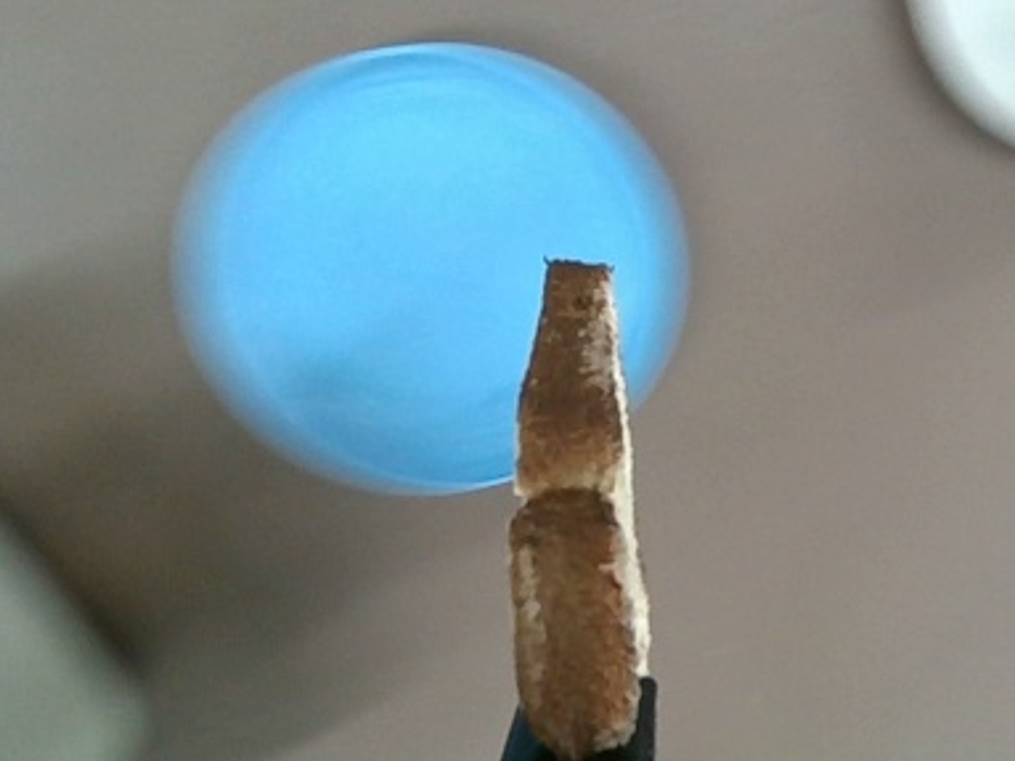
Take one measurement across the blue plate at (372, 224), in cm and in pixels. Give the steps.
Physical size ≈ 22.2 cm
Edge pixels: (215, 386), (638, 137)
Size in pixels = √((638 - 215)² + (386 - 137)²) = 491 px
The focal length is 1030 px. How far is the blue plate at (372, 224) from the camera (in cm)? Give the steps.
Distance from the camera = focal length · physical size / size in pixels = 1030 · 22.2 / 491 = 46.6 cm
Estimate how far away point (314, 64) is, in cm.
42.4
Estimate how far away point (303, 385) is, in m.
0.458
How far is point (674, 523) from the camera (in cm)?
52.5
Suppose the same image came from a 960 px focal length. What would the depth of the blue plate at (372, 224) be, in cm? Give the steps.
Distance from the camera = focal length · physical size / size in pixels = 960 · 22.2 / 491 = 43.4 cm
